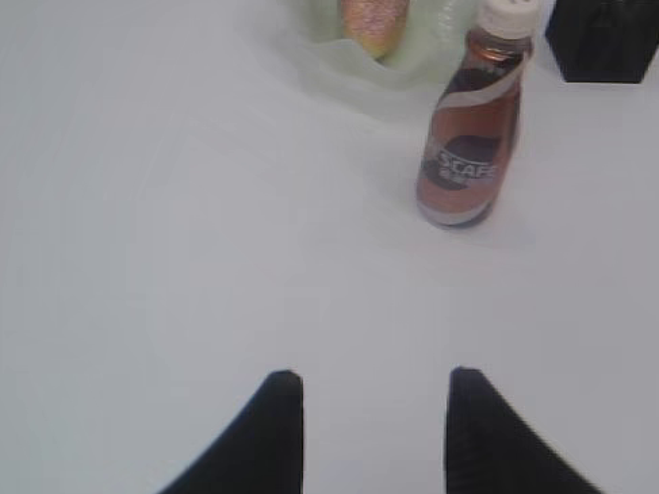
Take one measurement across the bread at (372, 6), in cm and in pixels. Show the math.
Real size ≈ 5.5 cm
Edge pixels: (340, 6), (407, 6)
Size in the image = 407 − 340 = 67 px
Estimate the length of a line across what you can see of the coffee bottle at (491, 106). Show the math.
Real size ≈ 4.7 cm
Edge pixels: (443, 95), (519, 113)
Size in the image = √((519 − 443)² + (113 − 95)²) = 78 px
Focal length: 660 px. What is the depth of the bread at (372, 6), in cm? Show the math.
Depth = focal length × real size ÷ size in the image = 660 × 5.5 ÷ 67 = 54.2 cm
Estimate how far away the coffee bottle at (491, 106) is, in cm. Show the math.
Depth = focal length × real size ÷ size in the image = 660 × 4.7 ÷ 78 = 39.8 cm
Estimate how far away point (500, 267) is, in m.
0.450
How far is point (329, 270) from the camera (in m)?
0.433
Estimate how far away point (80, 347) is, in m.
0.381
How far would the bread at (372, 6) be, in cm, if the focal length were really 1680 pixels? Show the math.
Depth = focal length × real size ÷ size in the image = 1680 × 5.5 ÷ 67 = 137.9 cm
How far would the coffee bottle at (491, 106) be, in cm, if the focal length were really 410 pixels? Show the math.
Depth = focal length × real size ÷ size in the image = 410 × 4.7 ÷ 78 = 24.7 cm
